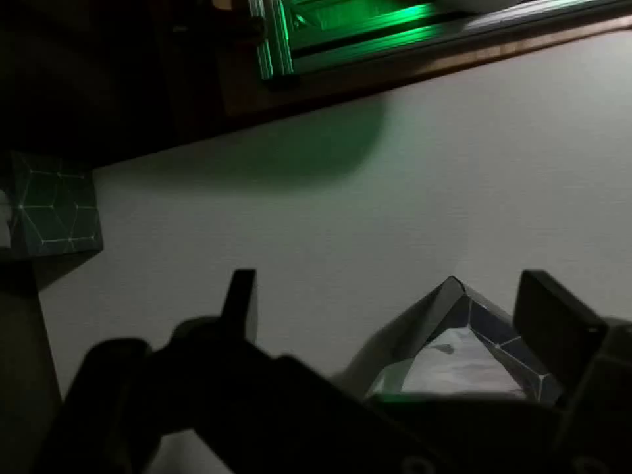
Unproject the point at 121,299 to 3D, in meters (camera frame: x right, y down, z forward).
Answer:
(-0.251, 0.080, 0.611)

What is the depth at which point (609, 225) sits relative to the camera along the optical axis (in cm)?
51.7

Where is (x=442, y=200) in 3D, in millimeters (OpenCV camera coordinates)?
(139, -40, 541)

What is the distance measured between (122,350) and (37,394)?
0.636 meters

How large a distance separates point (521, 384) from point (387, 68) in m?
0.343

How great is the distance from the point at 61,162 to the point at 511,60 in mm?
518

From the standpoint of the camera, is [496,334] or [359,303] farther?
[359,303]

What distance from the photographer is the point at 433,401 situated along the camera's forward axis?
9.6 centimetres

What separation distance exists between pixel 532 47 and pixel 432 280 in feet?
0.872

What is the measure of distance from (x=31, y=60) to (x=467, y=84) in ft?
1.709

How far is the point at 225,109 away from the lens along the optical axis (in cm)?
57.1

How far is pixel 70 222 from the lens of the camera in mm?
557

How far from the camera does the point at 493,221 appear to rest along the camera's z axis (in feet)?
1.752

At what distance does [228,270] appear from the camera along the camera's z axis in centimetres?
58.6

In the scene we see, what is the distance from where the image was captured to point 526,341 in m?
0.157

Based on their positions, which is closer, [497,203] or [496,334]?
[496,334]

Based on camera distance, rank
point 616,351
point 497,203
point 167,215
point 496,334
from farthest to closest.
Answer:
1. point 167,215
2. point 497,203
3. point 496,334
4. point 616,351

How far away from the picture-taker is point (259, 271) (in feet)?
1.901

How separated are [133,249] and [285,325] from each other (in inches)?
8.56

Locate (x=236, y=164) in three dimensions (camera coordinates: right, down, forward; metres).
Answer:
(-0.096, -0.087, 0.576)

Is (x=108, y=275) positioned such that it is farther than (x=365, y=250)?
Yes

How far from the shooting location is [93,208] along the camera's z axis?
604 mm

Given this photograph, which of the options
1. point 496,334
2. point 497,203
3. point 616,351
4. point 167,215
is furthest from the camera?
point 167,215
